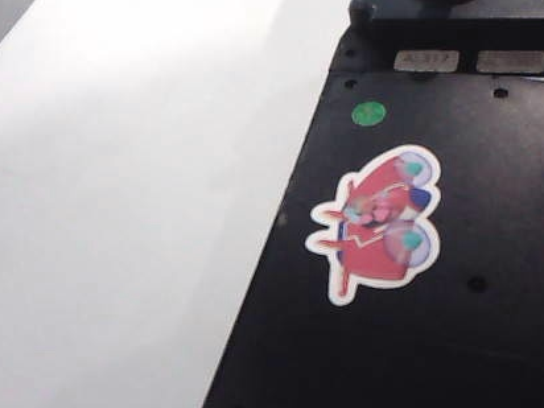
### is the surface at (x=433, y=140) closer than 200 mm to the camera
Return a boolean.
True

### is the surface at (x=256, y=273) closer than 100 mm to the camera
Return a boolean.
False

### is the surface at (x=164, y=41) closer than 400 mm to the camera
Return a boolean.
True

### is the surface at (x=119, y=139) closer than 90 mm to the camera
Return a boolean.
False

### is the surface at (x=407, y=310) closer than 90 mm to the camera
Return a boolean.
False

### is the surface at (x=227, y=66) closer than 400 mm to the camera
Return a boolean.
True

